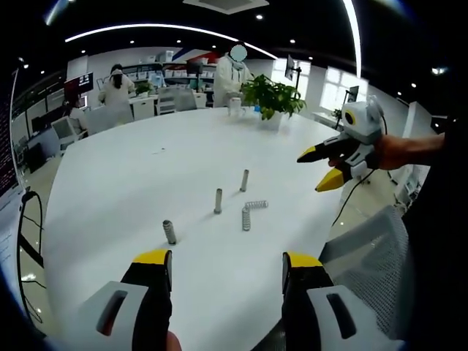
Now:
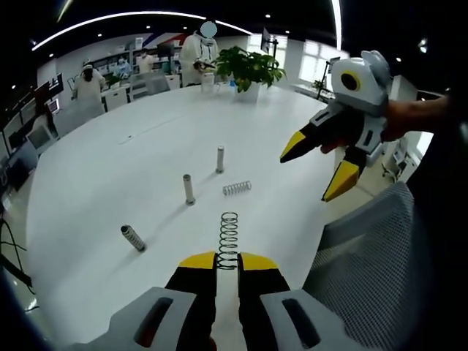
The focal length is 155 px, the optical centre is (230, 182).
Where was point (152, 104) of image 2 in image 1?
[182, 120]
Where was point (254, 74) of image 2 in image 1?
[277, 104]
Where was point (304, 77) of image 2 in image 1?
[325, 105]
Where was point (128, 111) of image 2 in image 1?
[159, 124]
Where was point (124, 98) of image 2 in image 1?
[151, 108]
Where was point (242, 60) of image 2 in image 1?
[268, 90]
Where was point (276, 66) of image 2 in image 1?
[298, 96]
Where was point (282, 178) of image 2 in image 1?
[295, 201]
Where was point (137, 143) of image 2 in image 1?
[170, 156]
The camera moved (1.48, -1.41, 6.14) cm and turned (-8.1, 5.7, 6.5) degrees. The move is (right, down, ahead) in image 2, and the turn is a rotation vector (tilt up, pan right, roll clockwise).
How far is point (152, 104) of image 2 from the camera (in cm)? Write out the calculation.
Match in image 1: (182, 120)
Lens distortion: too large to triangulate
Depth by eye: about 72.2 cm
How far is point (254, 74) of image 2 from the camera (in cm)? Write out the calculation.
Match in image 1: (277, 104)
Lens distortion: too large to triangulate
Depth by eye: about 64.6 cm
